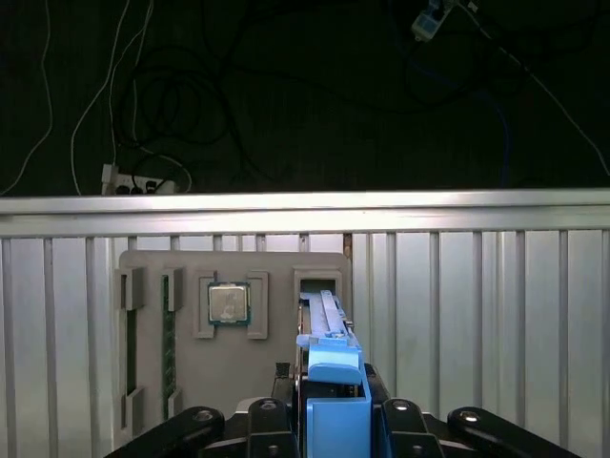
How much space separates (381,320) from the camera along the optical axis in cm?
34.8

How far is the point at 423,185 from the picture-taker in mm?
1175

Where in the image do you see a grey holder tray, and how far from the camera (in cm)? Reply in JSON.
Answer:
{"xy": [229, 373], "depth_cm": 34.0}

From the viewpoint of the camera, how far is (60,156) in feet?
3.94

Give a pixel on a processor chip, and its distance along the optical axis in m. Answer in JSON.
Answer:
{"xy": [229, 303], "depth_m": 0.328}

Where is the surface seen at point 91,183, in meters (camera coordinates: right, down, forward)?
(-0.683, -0.161, 1.194)

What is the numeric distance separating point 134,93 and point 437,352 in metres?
1.21

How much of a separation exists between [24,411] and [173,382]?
0.499ft

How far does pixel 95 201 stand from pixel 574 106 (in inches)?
54.03

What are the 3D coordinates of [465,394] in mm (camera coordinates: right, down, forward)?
(150, 150, 348)

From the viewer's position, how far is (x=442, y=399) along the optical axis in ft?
1.14

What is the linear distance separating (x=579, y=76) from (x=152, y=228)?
1.38 m

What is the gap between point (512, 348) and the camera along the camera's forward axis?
34.7 centimetres

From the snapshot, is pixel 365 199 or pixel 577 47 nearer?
pixel 365 199

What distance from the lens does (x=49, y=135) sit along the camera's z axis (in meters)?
1.20

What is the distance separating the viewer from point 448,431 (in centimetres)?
10.5

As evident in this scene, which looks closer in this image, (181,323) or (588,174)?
(181,323)

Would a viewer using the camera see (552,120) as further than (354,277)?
Yes

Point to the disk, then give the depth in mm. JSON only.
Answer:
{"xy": [325, 320], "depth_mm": 186}

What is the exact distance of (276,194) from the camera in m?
0.35
